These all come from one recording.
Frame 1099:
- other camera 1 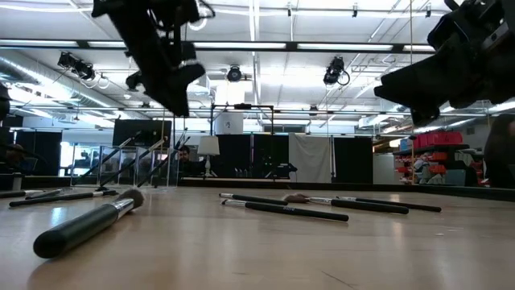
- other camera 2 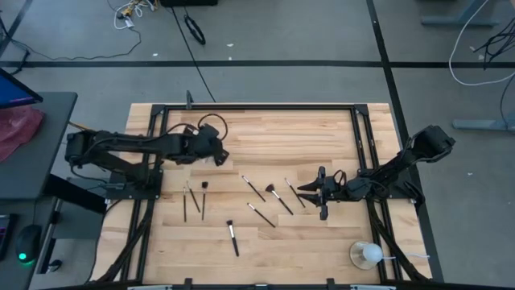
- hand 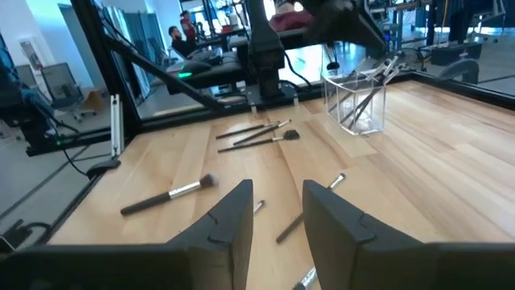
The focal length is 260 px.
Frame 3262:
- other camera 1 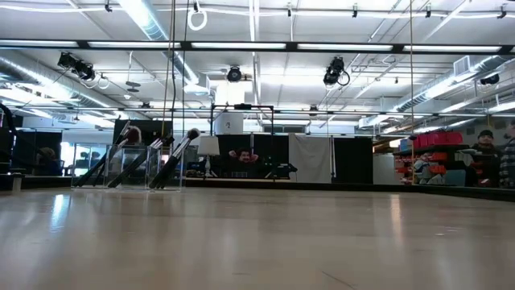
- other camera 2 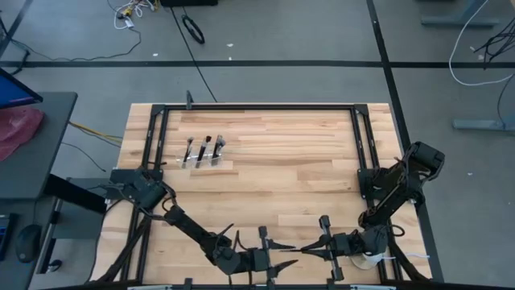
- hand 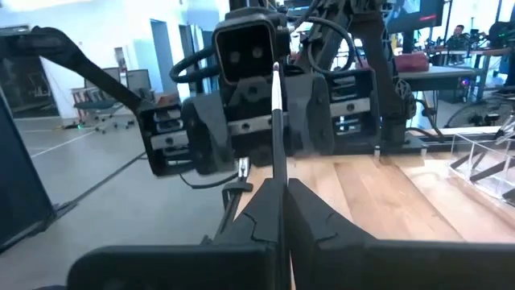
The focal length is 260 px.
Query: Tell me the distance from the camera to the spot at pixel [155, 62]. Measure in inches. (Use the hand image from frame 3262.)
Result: Around 189.9 inches.
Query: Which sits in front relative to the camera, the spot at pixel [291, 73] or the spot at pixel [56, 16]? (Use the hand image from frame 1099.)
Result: The spot at pixel [291, 73].
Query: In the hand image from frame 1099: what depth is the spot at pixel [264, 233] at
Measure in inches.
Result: Around 11.2 inches.
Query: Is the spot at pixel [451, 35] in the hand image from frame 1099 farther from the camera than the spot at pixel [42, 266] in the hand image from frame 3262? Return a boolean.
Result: True
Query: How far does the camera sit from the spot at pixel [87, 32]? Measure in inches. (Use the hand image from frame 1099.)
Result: Around 21.8 inches.
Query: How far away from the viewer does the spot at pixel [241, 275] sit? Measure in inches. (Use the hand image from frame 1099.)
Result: Around 2.9 inches.
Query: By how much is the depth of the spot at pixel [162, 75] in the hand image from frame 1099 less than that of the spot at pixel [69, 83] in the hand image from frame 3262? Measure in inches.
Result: 163.1 inches.
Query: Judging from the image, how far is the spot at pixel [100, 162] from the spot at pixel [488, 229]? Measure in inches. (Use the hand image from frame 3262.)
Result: Around 135.7 inches.
